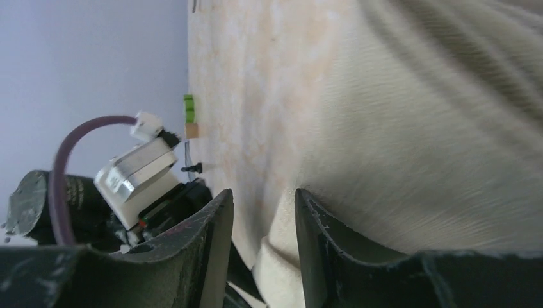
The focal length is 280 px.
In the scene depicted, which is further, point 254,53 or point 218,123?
point 218,123

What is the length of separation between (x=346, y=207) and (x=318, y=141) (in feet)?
0.136

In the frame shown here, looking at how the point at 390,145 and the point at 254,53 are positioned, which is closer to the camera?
the point at 390,145

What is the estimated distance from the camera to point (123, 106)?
686mm

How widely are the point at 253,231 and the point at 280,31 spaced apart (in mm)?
199

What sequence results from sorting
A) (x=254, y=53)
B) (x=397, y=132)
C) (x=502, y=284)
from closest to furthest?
1. (x=502, y=284)
2. (x=397, y=132)
3. (x=254, y=53)

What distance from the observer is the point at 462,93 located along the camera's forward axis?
0.087m

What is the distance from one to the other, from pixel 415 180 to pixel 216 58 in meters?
0.337

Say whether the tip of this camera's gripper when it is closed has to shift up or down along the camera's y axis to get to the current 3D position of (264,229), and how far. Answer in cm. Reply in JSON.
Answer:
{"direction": "down", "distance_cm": 5.0}

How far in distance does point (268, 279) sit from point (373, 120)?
0.467 ft

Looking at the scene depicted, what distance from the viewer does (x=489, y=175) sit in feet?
0.269

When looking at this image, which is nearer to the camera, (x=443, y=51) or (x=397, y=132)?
(x=443, y=51)

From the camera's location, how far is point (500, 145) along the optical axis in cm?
7.8

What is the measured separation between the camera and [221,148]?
0.403 metres

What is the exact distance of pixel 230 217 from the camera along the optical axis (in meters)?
0.127

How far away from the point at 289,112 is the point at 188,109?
461 millimetres

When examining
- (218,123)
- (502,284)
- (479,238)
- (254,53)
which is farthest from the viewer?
(218,123)

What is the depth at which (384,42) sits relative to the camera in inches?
4.47

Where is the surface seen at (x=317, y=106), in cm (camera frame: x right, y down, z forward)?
(2.7, -2.9, 16.2)

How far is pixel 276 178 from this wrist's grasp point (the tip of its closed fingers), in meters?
0.079

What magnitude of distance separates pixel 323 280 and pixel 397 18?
0.099 meters

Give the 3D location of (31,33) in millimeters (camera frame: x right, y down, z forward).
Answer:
(-476, -241, 541)

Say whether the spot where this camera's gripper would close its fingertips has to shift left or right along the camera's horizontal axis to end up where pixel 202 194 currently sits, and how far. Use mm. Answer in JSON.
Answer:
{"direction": "left", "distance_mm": 58}

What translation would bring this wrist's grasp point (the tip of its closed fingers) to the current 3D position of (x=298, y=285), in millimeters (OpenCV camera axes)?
(21, 62, 27)

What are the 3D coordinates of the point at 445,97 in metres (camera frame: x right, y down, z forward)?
(0.058, -0.019, 0.092)

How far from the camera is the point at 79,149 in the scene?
70.4 cm

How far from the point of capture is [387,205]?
12.0 centimetres
